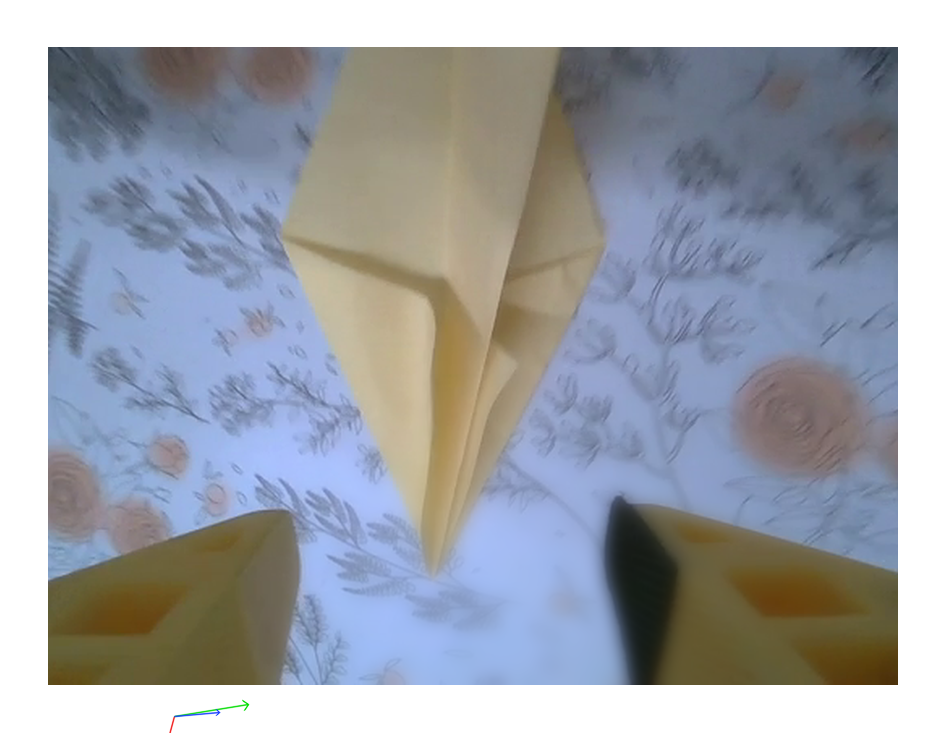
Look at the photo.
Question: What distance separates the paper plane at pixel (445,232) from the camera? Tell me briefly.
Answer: About 217 millimeters from the camera.

